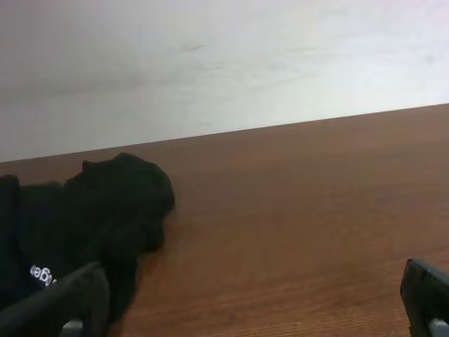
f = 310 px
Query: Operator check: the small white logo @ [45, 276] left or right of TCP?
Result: It's left for the small white logo @ [45, 276].
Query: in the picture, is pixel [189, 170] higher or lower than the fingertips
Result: In the picture, pixel [189, 170] appears higher than the fingertips.
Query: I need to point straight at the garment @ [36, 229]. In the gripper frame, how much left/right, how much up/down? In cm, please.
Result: It's 20.8 cm to the left and 10.5 cm down in the gripper's frame.
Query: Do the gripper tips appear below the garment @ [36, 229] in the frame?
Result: Yes.
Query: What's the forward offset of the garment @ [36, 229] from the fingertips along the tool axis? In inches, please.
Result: 6.2 in forward.
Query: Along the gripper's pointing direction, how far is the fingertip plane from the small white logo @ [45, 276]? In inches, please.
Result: 4.9 in or so.
